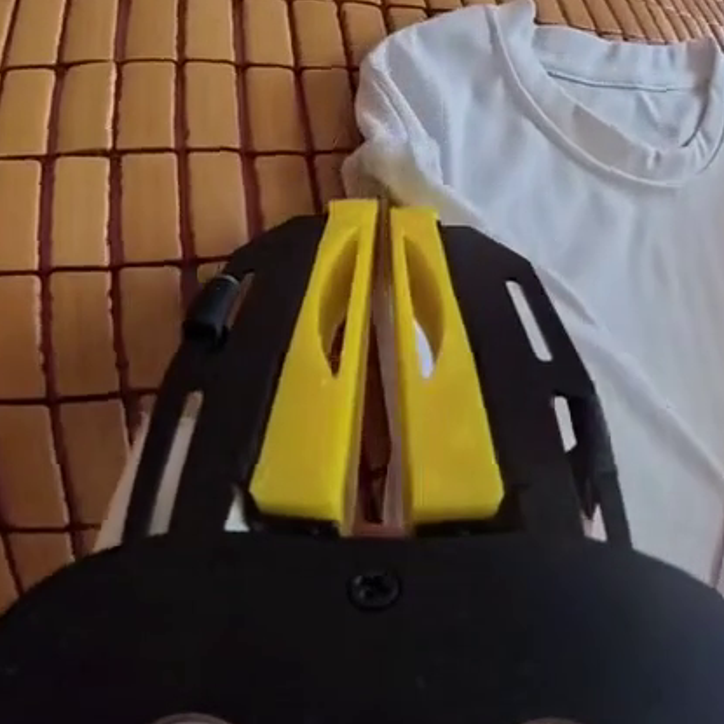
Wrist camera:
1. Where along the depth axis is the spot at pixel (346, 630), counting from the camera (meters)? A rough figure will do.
0.05m.
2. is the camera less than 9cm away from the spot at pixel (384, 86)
No.
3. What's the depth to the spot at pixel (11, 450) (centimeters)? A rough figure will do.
15cm.
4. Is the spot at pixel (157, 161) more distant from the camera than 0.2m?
No.
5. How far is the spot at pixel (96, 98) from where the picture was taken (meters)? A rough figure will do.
0.16m.
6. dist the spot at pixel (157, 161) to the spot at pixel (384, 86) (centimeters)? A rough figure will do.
10cm.
